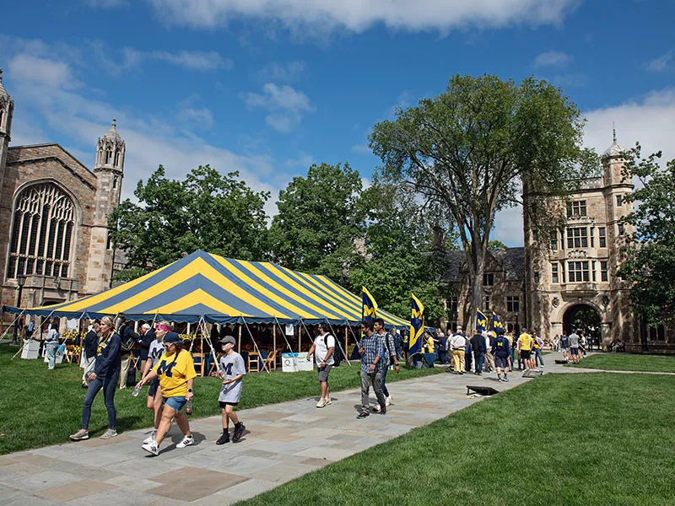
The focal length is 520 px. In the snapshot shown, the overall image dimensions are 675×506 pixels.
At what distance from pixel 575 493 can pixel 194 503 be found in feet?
10.7

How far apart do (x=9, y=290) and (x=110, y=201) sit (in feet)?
27.7

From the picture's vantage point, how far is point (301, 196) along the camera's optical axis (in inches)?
1369

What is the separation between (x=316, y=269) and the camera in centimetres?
3247

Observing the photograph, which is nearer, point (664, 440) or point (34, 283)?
point (664, 440)

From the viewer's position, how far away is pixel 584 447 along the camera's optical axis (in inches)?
247

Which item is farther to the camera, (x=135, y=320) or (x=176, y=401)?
(x=135, y=320)

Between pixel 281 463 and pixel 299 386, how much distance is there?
683 cm

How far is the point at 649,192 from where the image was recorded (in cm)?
3225

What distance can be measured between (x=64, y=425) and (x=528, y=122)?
23904 millimetres

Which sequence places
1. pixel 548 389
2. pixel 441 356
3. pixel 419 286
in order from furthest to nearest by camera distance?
pixel 419 286, pixel 441 356, pixel 548 389

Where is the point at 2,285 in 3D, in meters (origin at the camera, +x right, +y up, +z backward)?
(-19.22, -1.87, -30.06)

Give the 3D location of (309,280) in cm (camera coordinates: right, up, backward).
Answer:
(-126, -122, -2328)

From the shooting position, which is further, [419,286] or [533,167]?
[419,286]

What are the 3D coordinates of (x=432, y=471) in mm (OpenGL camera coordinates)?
(948, -2187, -5227)

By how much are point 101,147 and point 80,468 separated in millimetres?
34809

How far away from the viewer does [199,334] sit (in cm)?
1702

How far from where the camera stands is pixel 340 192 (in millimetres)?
34688

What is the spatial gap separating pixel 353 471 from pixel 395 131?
25.8 meters

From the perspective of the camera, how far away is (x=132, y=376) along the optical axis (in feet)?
38.1

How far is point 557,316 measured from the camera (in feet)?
131

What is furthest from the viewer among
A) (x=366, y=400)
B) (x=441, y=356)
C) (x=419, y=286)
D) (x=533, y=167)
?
(x=419, y=286)

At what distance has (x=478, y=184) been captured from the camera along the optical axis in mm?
29938
